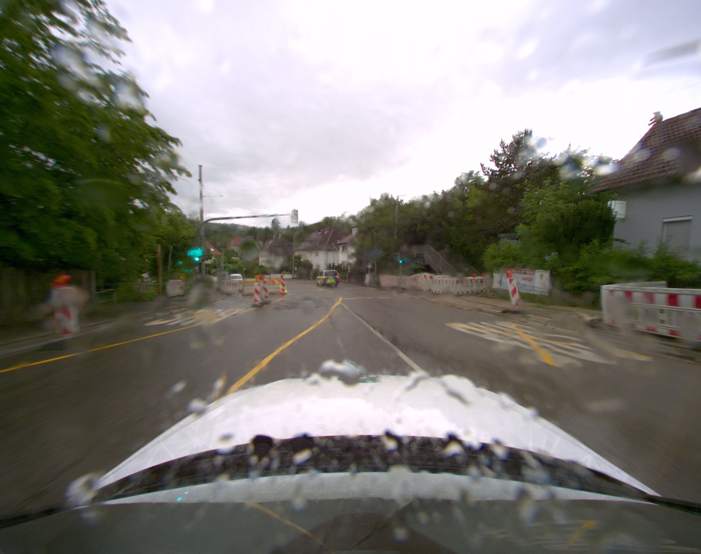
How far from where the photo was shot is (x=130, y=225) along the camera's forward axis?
10374 millimetres

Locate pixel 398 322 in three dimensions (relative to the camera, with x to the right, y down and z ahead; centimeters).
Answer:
(141, 151, 866)

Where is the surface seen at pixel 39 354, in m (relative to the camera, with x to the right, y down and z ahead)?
(-6.52, 1.61, 5.41)

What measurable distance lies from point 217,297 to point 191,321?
1025 centimetres

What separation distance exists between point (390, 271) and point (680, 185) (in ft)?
64.7

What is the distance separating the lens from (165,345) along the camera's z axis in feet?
19.0

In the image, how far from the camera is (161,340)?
6.21m

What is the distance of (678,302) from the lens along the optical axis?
517 cm

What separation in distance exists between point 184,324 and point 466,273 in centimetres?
2124

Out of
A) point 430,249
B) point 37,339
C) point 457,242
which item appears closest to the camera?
point 37,339

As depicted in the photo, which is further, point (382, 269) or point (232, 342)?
point (382, 269)

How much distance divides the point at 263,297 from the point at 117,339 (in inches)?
304

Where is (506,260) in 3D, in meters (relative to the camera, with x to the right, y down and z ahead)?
(8.12, -0.80, 14.09)

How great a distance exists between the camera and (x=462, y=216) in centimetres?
2898

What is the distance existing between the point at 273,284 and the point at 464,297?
1457cm

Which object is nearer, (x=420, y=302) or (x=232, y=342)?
(x=232, y=342)

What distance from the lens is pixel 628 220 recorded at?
37.3 ft

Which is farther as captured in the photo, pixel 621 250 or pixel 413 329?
pixel 621 250

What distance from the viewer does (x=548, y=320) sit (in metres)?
7.89

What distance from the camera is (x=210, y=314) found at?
10.5 m

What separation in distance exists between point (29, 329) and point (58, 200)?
335 cm

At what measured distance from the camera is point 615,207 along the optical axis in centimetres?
1129

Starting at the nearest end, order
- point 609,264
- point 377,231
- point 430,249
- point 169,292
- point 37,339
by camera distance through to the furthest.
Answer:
point 37,339
point 609,264
point 169,292
point 430,249
point 377,231
